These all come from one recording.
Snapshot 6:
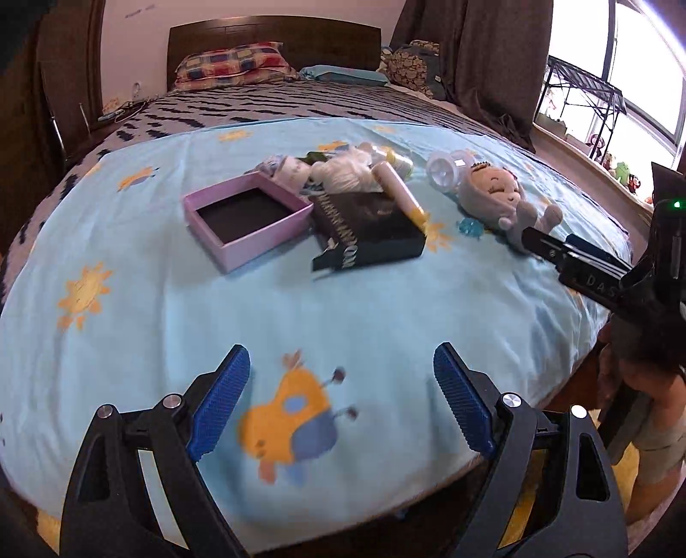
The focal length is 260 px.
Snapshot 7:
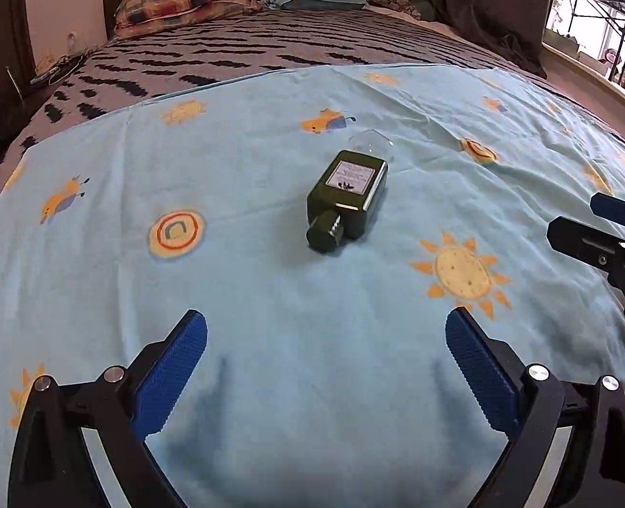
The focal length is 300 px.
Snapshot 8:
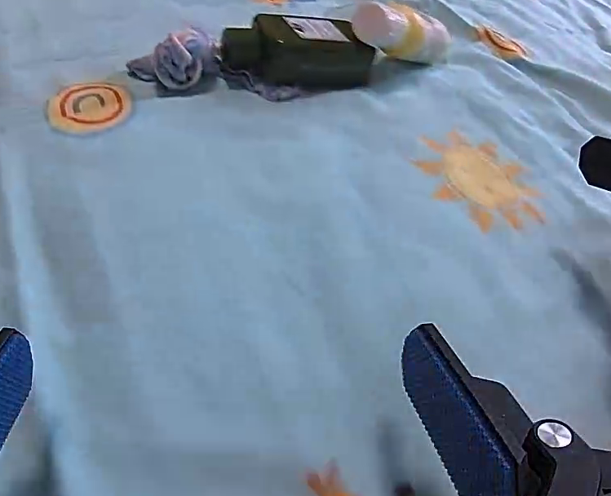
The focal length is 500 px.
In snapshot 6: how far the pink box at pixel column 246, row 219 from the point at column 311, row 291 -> about 0.081 m
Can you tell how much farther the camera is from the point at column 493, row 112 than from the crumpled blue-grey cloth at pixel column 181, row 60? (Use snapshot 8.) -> about 0.050 m
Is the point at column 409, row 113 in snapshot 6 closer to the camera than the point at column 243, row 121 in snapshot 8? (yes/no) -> no
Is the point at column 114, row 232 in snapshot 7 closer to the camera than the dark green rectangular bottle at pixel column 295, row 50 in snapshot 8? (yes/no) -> yes
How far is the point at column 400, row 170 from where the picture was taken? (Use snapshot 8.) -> about 0.220 m
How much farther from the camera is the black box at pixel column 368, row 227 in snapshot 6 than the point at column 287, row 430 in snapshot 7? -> 0.062 m
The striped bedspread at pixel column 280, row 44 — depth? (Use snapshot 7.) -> about 0.531 m
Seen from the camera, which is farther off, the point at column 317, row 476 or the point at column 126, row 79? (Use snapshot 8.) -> the point at column 126, row 79
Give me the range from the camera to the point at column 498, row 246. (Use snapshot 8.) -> about 0.200 m
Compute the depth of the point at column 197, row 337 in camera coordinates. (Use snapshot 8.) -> about 0.152 m
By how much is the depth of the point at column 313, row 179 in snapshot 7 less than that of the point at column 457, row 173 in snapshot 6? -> 0.034 m
